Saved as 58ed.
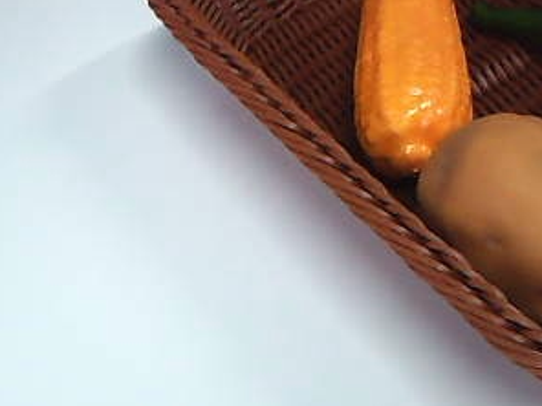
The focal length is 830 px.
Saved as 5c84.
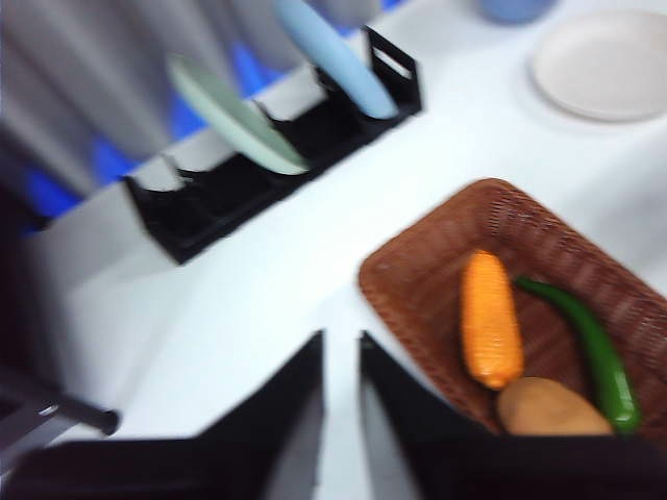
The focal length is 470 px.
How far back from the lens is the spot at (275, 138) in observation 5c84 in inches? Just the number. 24.6
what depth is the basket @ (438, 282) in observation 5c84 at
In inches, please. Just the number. 20.0
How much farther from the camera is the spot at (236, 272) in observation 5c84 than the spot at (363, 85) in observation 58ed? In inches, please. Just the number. 8.4
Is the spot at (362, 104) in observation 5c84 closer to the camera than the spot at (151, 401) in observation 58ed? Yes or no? No
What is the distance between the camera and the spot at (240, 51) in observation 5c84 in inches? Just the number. 28.7
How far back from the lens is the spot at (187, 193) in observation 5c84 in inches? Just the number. 26.0
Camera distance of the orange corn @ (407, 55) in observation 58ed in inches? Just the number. 14.7
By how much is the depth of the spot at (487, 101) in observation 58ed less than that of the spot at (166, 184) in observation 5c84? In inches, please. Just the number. 11.9
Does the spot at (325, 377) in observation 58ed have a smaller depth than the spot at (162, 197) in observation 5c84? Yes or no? Yes
